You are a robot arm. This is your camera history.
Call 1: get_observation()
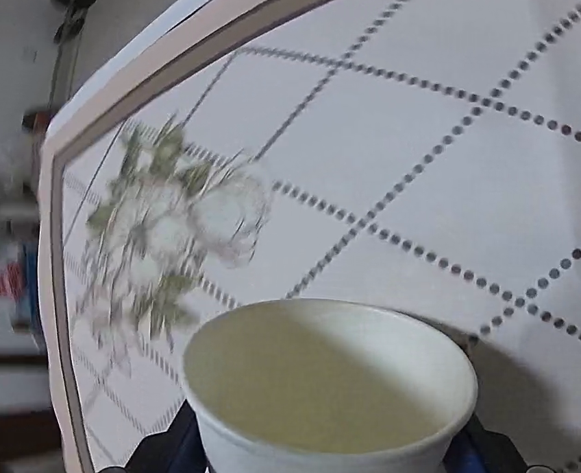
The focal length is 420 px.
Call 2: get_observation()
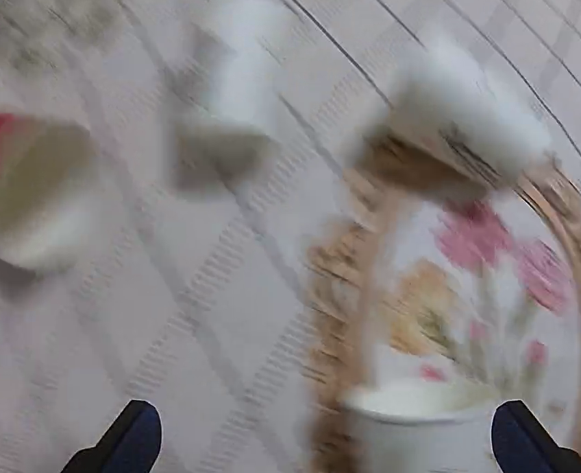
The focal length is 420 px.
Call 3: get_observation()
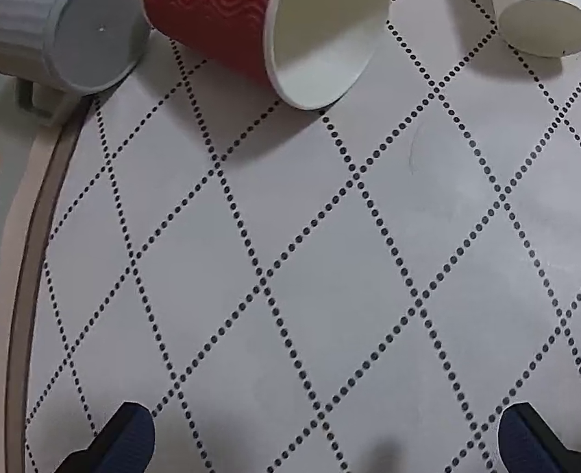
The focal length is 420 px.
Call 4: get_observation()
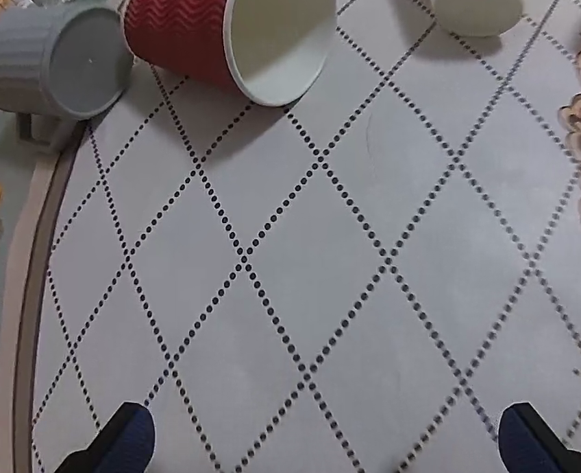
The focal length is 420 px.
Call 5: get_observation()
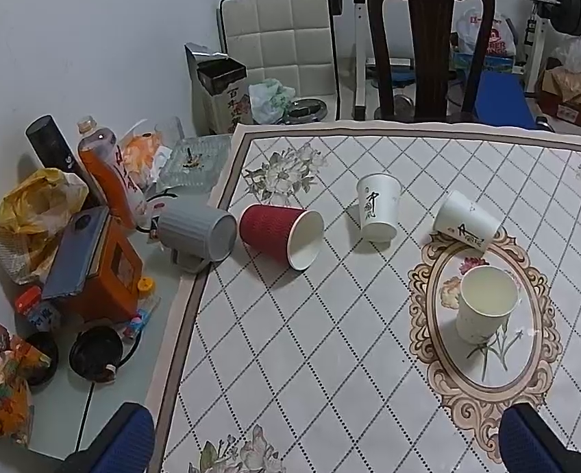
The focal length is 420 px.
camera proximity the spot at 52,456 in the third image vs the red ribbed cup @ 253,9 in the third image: the red ribbed cup @ 253,9 in the third image
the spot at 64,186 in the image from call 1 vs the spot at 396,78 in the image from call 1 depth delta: 178 mm
